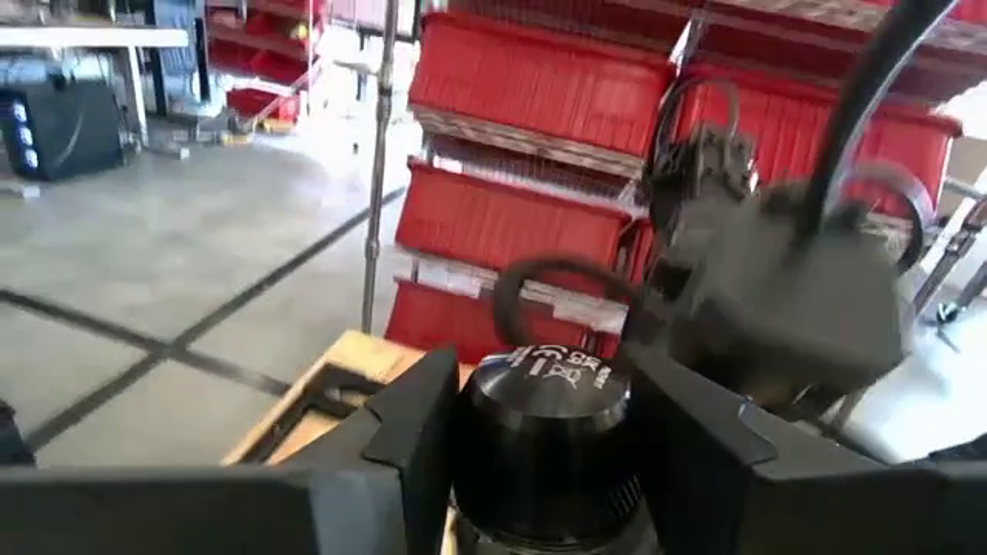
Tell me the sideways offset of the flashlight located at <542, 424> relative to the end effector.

Left: 3 millimetres

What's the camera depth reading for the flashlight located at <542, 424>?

81 millimetres

